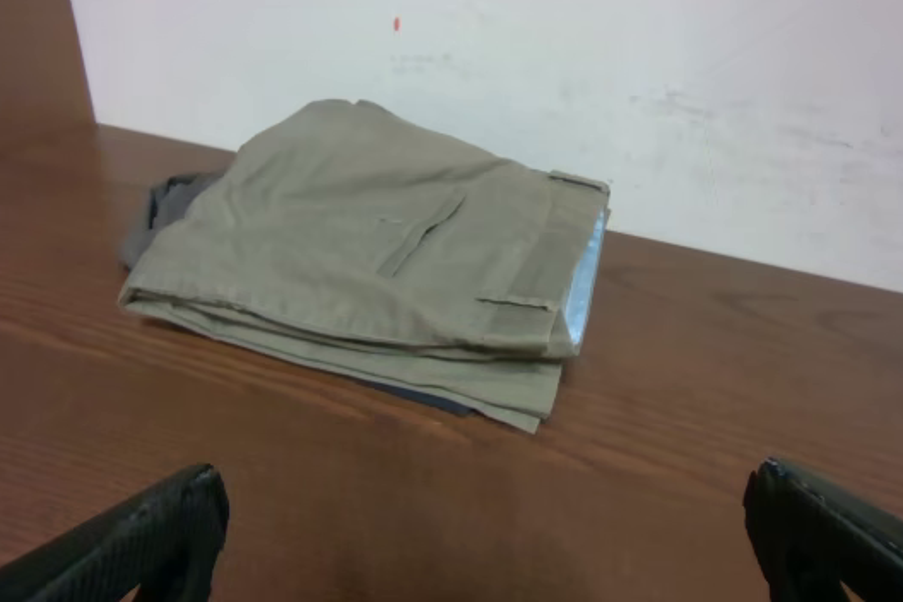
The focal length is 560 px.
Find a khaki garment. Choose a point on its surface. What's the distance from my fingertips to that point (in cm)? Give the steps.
Where the fingertips would meet: at (482, 492), depth ~ 9.5 cm
Khaki garment: at (371, 253), depth ~ 37.0 cm
Forward = object depth - fingertip depth = 37.0 - 9.5 = 27.5 cm
Right of the fingertips ~ -7.6 cm
Down from the fingertips ~ -6.1 cm
Distance = sqrt(forward**2 + right**2 + down**2) = sqrt(27.5**2 + (-7.6)**2 + (-6.1)**2) = 29.2 cm
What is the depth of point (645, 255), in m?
0.574
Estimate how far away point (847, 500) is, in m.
0.074
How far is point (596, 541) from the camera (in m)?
0.278
